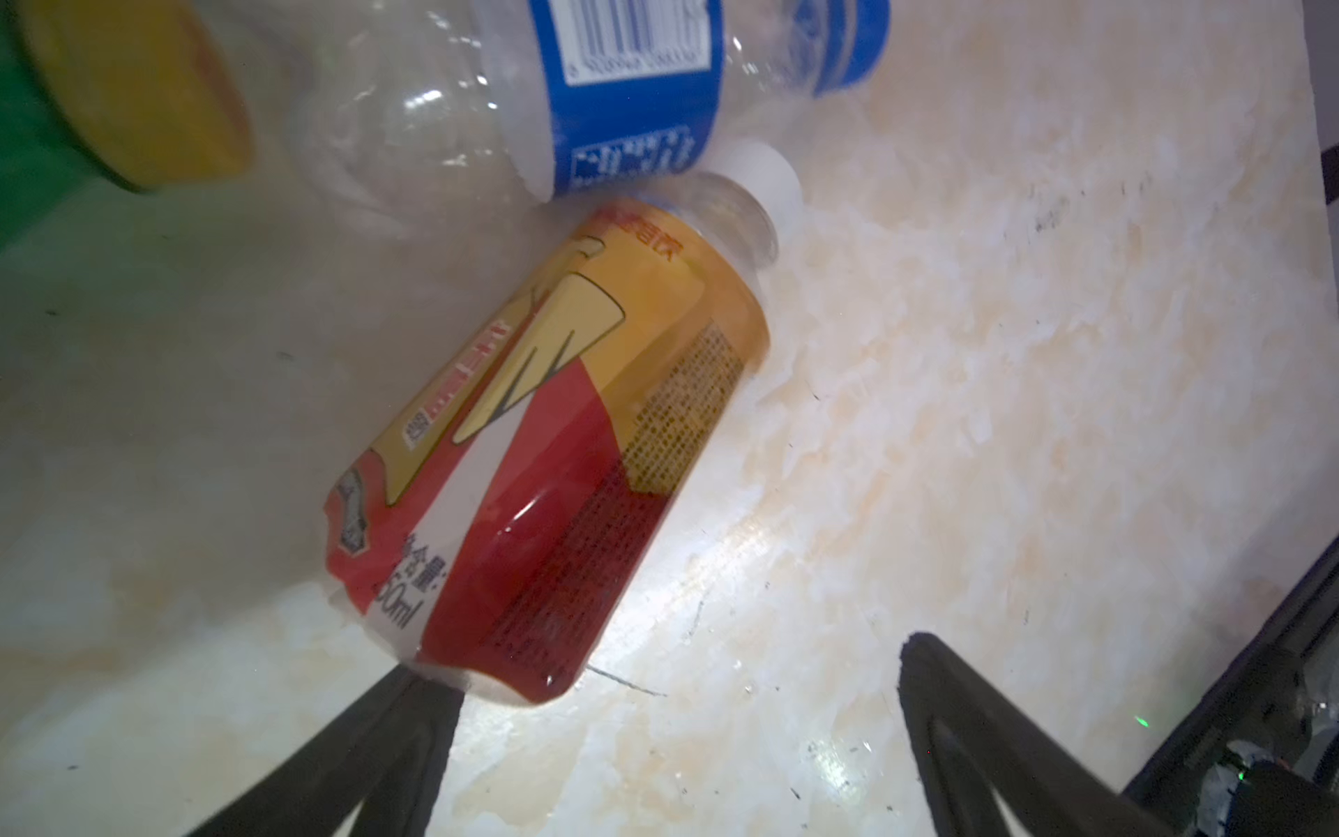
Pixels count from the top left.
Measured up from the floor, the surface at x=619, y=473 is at 6.2 cm.
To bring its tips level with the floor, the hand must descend 6.2 cm.
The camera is 14.8 cm above the floor.
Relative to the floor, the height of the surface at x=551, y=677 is 6.3 cm.
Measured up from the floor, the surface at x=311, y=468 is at 0.0 cm.
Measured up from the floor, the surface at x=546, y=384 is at 5.8 cm.
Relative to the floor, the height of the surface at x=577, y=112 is 5.0 cm.
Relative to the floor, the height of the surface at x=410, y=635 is 6.6 cm.
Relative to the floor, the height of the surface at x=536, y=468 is 6.3 cm.
